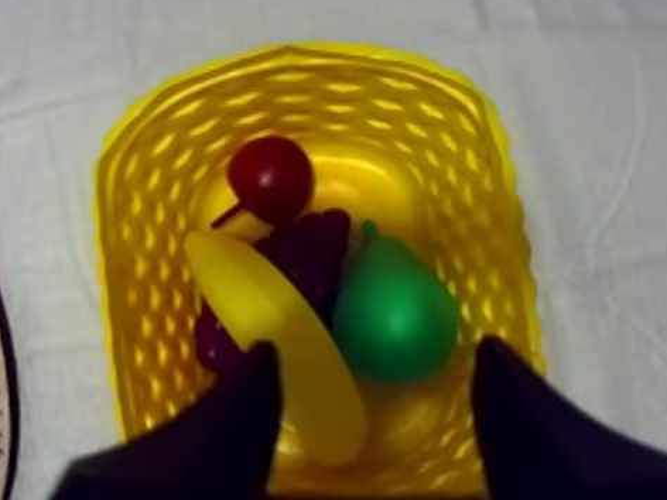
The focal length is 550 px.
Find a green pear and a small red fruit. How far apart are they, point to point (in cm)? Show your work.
Green pear: pixel (393, 315), depth ≈ 25.9 cm
Small red fruit: pixel (272, 177), depth ≈ 27.4 cm
Difference across the image ≈ 9.2 cm
Depth difference = 27.4 - 25.9 = 1.5 cm
Straight-line distance = √(difference across the image² + depth difference²) = √(9.2² + 1.5²) = 9.3 cm
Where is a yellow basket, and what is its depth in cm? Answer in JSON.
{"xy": [134, 181], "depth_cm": 22.9}
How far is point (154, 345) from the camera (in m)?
0.231
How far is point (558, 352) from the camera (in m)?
0.320
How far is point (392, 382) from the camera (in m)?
0.266
